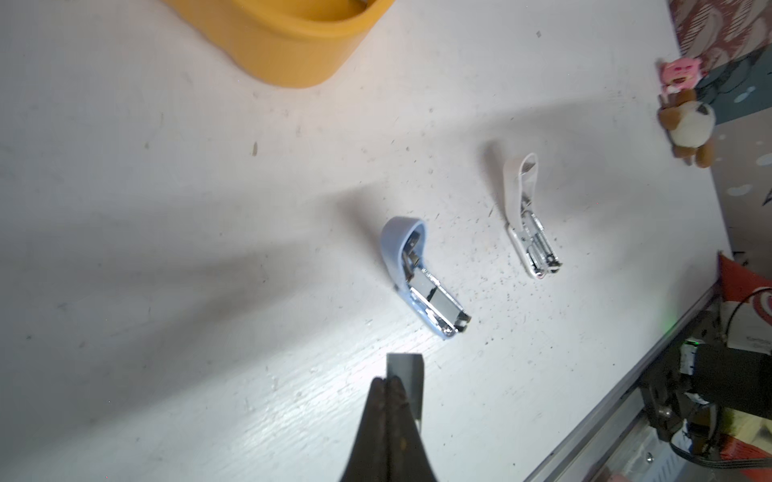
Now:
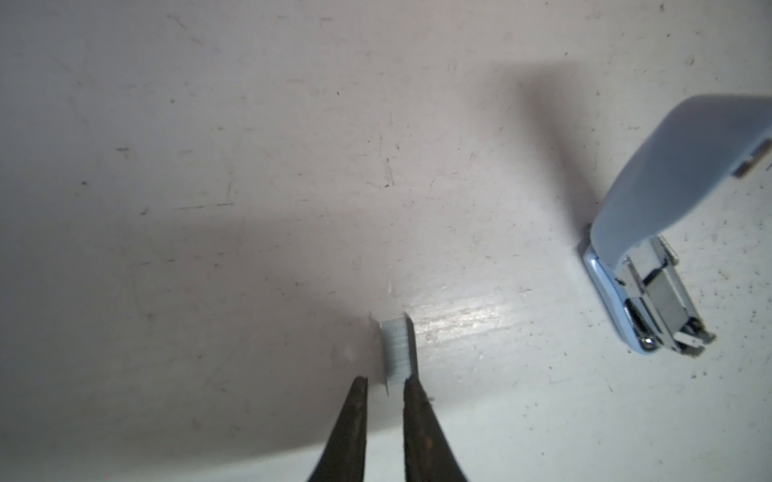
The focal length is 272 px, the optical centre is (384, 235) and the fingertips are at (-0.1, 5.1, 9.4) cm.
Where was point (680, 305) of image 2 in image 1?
[454, 305]
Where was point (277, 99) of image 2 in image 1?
[178, 247]
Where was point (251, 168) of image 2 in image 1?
[165, 294]
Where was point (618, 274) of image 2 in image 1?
[414, 297]
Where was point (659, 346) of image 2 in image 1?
[455, 331]
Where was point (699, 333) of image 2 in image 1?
[466, 318]
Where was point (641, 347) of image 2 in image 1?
[446, 335]
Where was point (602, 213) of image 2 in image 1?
[389, 269]
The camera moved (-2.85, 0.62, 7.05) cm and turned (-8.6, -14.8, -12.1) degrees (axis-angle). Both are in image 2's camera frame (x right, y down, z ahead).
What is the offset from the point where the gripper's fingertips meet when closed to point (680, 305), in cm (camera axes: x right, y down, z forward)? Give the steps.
Same point in image 1: (454, 305)
Lens distortion: small
With the camera's turn undone = (454, 305) rotated by (8.6, 14.8, 12.1) degrees = (518, 289)
Shift in x = 518 - 680 = -162 px
Pixels from centre = 518 - 384 = 134 px
Depth = (focal length * move right - pixels from centre * move ahead) / shift = (272 * (-2.85) - 134 * 7.05) / (-162) = (-775.2 - 944.7) / (-162) = -1719.9 / (-162) = 10.6 cm
Right of the camera = (x - centre x) * depth / focal length = (680 - 384) * 10.6 / 272 = 11.5 cm
Down from the camera = (y - centre y) * depth / focal length = (305 - 235) * 10.6 / 272 = 2.7 cm
From the fingertips = (right, down, depth) - fingertips = (11.5, 2.7, 10.6) - (-0.1, 5.1, 9.4) = (11.6, -2.4, 1.2) cm
Is that point where the fingertips would close? no
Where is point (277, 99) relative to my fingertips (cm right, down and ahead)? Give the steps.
Same point in image 1: (178, 247)
Lens distortion: small, but non-square pixels can throw off triangulation
Estimated depth: about 8.9 cm
Right of the camera: about -3.5 cm
Down from the camera: about -4.2 cm
From the fingertips = (right, down, depth) - fingertips = (-3.5, -4.2, 8.9) - (-0.1, 5.1, 9.4) = (-3.4, -9.3, -0.5) cm
Is that point where the fingertips would close? no
